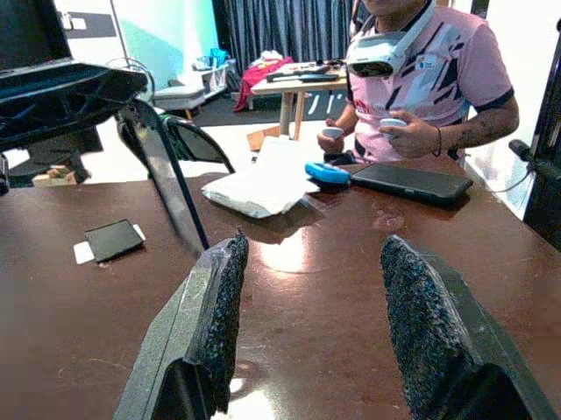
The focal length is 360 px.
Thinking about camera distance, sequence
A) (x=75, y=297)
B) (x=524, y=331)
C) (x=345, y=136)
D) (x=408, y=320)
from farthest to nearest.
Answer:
1. (x=345, y=136)
2. (x=75, y=297)
3. (x=524, y=331)
4. (x=408, y=320)

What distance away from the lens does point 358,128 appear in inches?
38.30

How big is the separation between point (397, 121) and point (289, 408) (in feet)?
2.419

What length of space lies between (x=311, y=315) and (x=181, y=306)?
0.802ft

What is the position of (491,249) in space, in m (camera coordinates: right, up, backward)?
(0.218, -0.048, -0.366)

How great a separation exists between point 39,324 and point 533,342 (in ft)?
1.389

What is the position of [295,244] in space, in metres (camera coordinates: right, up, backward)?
(0.018, -0.047, -0.416)

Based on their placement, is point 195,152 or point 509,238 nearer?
point 509,238

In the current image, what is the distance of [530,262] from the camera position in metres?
0.339

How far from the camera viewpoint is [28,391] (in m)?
0.273

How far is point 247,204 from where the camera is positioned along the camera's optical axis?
0.475m

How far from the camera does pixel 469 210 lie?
1.448 feet

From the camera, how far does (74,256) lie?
445 millimetres

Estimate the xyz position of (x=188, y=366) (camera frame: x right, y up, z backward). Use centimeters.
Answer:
(-1.7, -3.1, -6.7)

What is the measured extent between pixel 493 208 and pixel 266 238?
282 mm

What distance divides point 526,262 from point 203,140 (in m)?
0.853

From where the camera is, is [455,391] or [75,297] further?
[75,297]

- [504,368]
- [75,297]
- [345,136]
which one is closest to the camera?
[504,368]

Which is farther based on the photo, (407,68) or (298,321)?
(407,68)

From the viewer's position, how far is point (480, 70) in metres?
0.801

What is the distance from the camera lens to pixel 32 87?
0.138m

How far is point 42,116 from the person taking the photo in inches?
5.60
